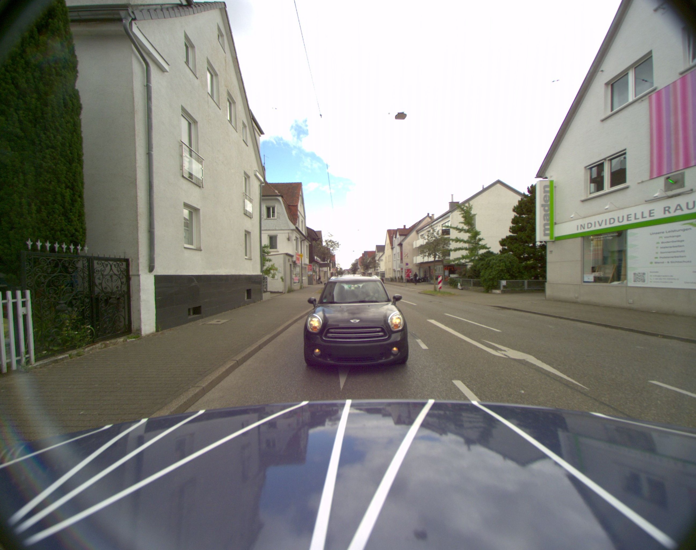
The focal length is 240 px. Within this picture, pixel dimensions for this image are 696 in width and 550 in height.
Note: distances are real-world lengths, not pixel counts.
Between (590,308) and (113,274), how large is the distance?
1635cm

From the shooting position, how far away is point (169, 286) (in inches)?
268

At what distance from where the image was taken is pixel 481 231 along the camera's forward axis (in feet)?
84.0

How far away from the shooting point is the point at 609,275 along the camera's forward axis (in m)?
10.7

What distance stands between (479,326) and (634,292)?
6632mm

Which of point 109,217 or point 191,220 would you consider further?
point 191,220

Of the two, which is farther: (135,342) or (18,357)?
(135,342)

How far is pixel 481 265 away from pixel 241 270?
55.7 ft

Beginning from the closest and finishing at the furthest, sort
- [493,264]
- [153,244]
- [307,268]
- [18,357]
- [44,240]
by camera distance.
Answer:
1. [18,357]
2. [44,240]
3. [153,244]
4. [493,264]
5. [307,268]

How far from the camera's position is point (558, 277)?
12.4 meters

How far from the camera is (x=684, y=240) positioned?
7753 millimetres

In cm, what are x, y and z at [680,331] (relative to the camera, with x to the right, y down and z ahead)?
(892, 144, 659)

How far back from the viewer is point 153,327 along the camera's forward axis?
6.21 metres

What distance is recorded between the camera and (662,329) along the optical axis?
691 centimetres

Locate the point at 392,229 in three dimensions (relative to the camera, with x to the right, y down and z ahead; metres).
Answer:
(10.25, -11.48, 58.15)

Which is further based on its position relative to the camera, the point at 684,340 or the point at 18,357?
the point at 684,340

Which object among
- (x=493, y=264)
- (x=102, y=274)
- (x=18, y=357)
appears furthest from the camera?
(x=493, y=264)

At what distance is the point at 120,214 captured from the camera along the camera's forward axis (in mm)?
5652

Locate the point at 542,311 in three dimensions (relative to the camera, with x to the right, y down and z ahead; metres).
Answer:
(8.24, 1.44, 10.42)

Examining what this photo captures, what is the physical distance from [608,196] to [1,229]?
690 inches

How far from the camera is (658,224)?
8.38m

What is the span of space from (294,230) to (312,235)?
659 inches

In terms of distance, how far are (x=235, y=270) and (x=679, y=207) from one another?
16.1m
